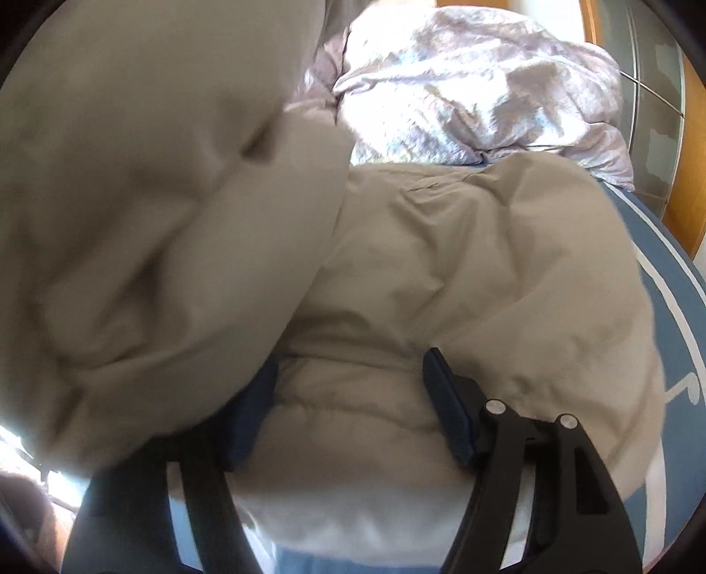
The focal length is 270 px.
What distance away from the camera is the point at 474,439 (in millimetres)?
60

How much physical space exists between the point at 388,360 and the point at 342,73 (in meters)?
0.489

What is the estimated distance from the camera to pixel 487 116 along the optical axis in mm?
308

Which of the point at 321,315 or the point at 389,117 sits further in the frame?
the point at 389,117

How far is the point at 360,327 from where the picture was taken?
98 millimetres

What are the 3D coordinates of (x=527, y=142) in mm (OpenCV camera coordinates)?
(293, -241, 332)

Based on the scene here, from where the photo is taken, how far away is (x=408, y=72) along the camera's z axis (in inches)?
12.09

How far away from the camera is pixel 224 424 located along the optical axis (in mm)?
65

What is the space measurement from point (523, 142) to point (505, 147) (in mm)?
35

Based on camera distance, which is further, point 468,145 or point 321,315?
point 468,145

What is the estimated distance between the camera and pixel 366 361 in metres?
0.098

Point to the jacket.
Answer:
(485, 265)

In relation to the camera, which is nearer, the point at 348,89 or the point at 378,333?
the point at 378,333

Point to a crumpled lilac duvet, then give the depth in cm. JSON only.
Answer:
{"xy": [463, 78], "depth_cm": 28.7}

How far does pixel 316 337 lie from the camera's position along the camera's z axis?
0.100 metres

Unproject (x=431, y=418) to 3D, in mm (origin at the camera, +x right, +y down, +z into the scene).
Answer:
(28, 46, 83)

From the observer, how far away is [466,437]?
63 millimetres

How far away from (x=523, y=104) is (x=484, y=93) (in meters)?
0.068

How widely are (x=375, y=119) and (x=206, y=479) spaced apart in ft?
1.407
